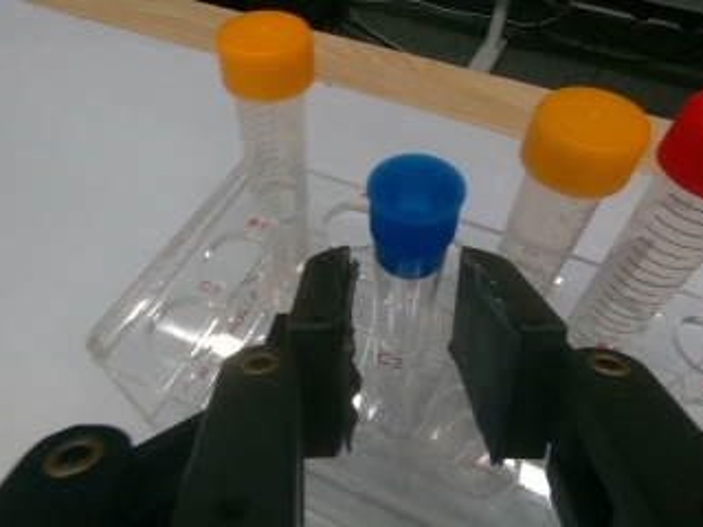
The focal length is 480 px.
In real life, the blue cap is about 0.7 inches long.
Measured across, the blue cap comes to 0.5 inches.
